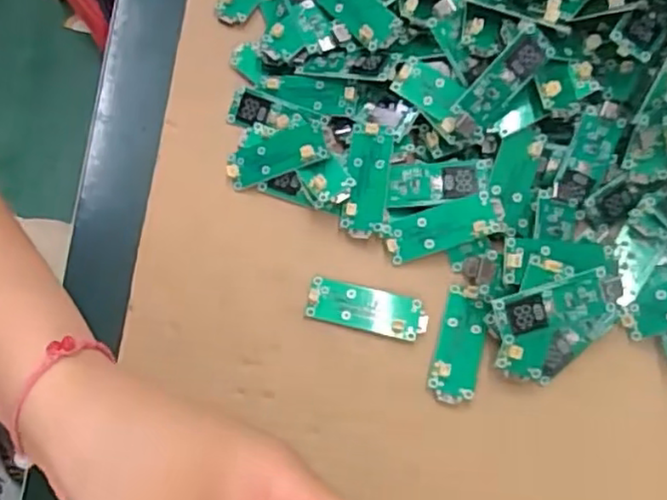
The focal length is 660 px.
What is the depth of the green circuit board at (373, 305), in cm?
28.6
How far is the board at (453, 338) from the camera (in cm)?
27.9
